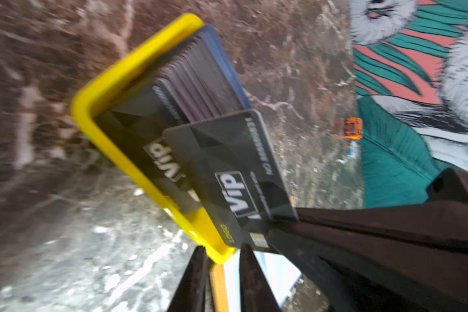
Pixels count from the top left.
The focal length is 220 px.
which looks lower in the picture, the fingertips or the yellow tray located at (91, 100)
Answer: the fingertips
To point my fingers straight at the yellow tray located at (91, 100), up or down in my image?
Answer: up
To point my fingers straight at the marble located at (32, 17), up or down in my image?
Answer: up
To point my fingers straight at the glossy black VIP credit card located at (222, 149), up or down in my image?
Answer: up
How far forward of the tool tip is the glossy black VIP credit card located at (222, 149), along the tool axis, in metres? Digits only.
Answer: 0.02
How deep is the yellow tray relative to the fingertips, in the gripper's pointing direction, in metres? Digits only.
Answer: 0.03
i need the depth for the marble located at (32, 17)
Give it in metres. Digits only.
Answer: 0.11
